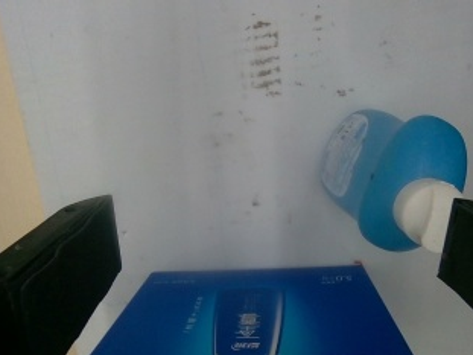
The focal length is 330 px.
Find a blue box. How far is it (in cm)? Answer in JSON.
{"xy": [297, 316], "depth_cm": 28.8}
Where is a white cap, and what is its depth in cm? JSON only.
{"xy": [425, 198], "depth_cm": 15.9}
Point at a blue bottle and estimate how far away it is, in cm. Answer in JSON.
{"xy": [388, 154], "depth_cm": 18.8}
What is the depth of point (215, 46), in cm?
32.6
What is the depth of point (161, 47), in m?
0.330
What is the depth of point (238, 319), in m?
0.290
